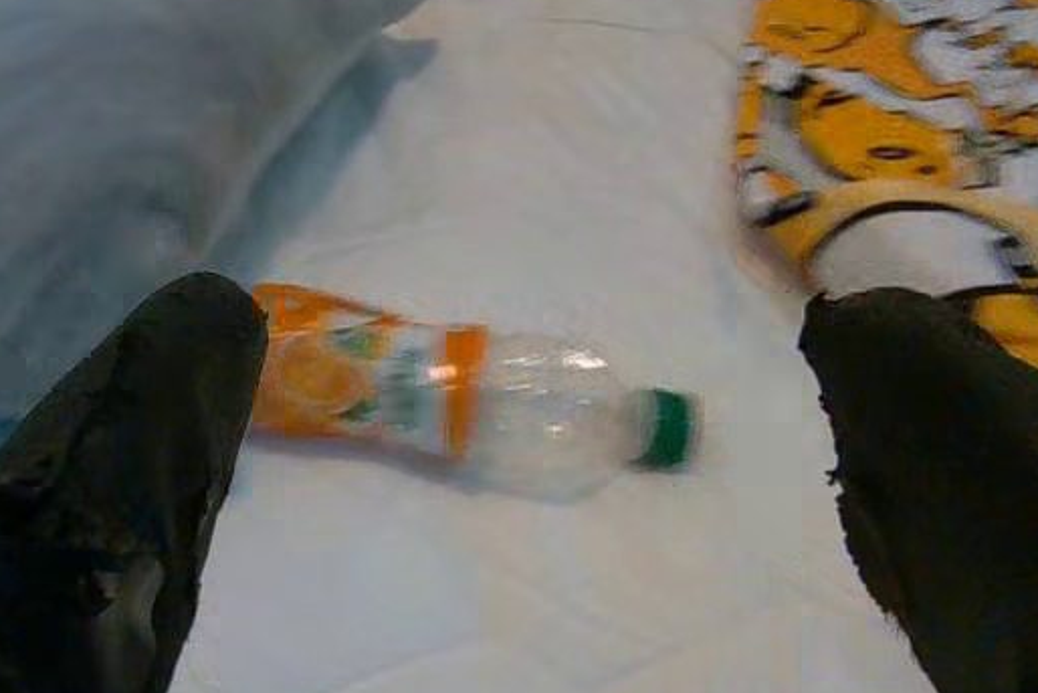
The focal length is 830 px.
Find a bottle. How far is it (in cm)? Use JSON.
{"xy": [530, 413], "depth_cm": 30.5}
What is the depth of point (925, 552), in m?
0.077
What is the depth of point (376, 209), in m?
0.451
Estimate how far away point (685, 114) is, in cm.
54.4
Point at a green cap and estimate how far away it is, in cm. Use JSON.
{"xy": [673, 411], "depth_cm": 31.6}
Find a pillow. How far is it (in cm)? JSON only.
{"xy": [85, 37], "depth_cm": 29.6}
